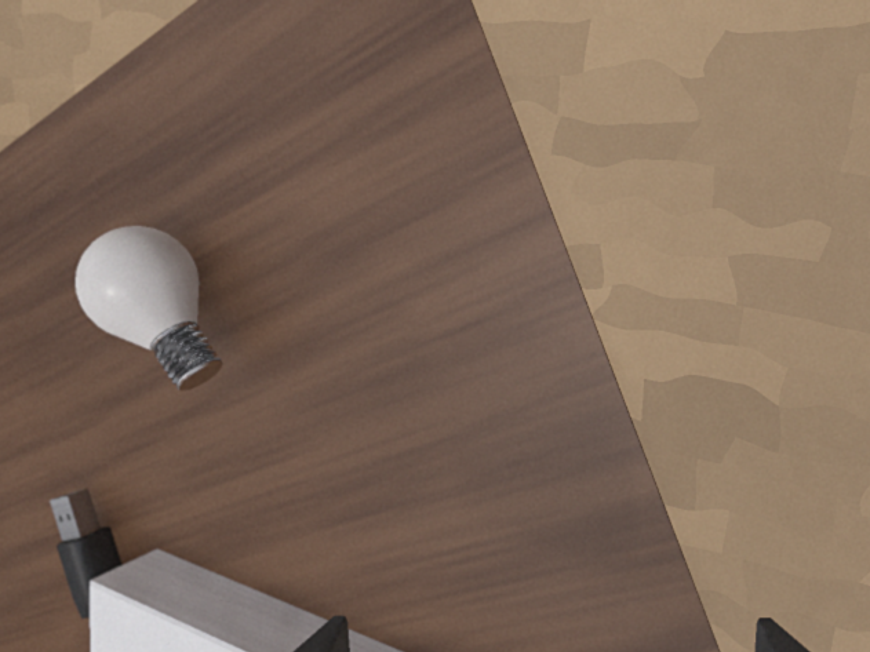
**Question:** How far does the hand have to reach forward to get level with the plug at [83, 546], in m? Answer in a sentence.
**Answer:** To be level with the plug at [83, 546], the gripper must still advance 0.088 m.

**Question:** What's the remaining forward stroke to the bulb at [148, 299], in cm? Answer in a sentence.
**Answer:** Only counting the approach direction, the bulb at [148, 299] is forward of the fingertip plane by 6.7 cm.

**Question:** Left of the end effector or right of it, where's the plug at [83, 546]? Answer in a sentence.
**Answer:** With respect to the fingers, the plug at [83, 546] is located on the left.

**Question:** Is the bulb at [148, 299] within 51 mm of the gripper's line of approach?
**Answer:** No.

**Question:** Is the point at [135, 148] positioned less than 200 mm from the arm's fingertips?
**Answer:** Yes.

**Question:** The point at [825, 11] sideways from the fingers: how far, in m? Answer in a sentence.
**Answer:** The sideways correction needed to align the end effector with the point at [825, 11] is 0.044 m to the right.

